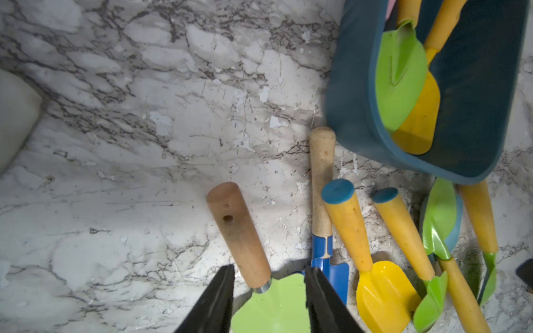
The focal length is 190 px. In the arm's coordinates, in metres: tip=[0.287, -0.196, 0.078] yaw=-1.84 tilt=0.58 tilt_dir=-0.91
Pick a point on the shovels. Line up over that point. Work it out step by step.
Shovels: pixel (401, 77)
Spot straight below the gripper: (249, 246)
Offset right in the picture ≈ 0.142 m
Offset up in the picture ≈ 0.127 m
Picture right, in the arm's axes = (cos(yaw), sin(yaw)) = (cos(-1.84), sin(-1.84)) = (-0.266, -0.964)
Picture up, in the arm's axes = (-sin(yaw), cos(yaw)) = (0.964, -0.266)
Move = offset right × picture right + offset up × picture up = 0.142 × (-0.266, -0.964) + 0.127 × (0.964, -0.266) = (0.085, -0.171) m
New position = tip + move = (0.287, -0.196) + (0.085, -0.171) = (0.372, -0.367) m
Distance to move = √(0.085² + (-0.171)²) = 0.191 m
Lined up already (within 0.02 m)? 0.191 ≥ 0.02, so no
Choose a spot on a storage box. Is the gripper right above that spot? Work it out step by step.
Storage box: pixel (354, 121)
Spot straight below the gripper: (249, 246)
Offset right in the picture ≈ 0.075 m
Offset up in the picture ≈ 0.083 m
Picture right, in the arm's axes = (cos(yaw), sin(yaw)) = (cos(-1.84), sin(-1.84)) = (-0.266, -0.964)
Picture up, in the arm's axes = (-sin(yaw), cos(yaw)) = (0.964, -0.266)
Move = offset right × picture right + offset up × picture up = 0.075 × (-0.266, -0.964) + 0.083 × (0.964, -0.266) = (0.060, -0.094) m
New position = tip + move = (0.287, -0.196) + (0.060, -0.094) = (0.347, -0.290) m
Distance to move = √(0.060² + (-0.094)²) = 0.112 m
Lined up (within 0.02 m)? 0.112 ≥ 0.02, so no
